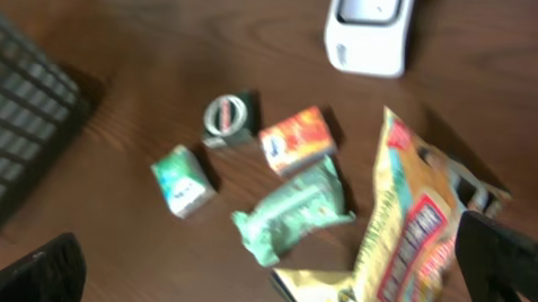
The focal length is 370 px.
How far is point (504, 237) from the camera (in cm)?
7.7
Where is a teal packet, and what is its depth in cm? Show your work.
Position in the image: (302, 207)
Opposite edges: (242, 242), (341, 187)
Size in the image = √((341 - 242)² + (242 - 187)²) = 113 px
True size ≈ 11.4 cm
Depth = focal length × true size / size in the image = 370 × 11.4 / 113 = 37.3 cm
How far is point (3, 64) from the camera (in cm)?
46.9
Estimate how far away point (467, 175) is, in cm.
30.0
